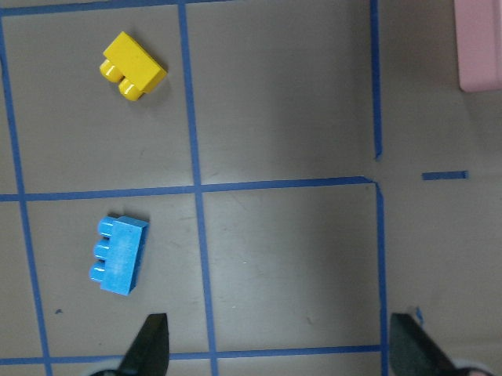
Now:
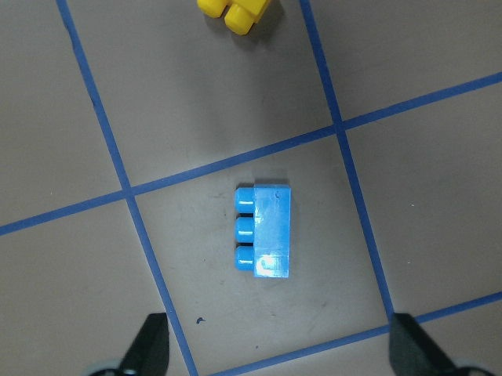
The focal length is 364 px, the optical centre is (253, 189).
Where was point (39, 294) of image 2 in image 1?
out of view
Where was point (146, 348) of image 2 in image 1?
on the gripper
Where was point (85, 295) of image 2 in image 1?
out of view
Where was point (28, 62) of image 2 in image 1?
out of view
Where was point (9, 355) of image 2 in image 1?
out of view
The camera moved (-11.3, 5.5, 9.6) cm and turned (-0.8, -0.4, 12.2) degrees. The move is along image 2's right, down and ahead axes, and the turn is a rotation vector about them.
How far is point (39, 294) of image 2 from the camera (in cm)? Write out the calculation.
Same point in image 1: out of view, so can't triangulate
Estimated depth ≈ 41.4 cm
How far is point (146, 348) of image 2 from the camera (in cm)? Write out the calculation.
Same point in image 1: it moves with the camera, so can't triangulate
Estimated depth ≈ 11.9 cm
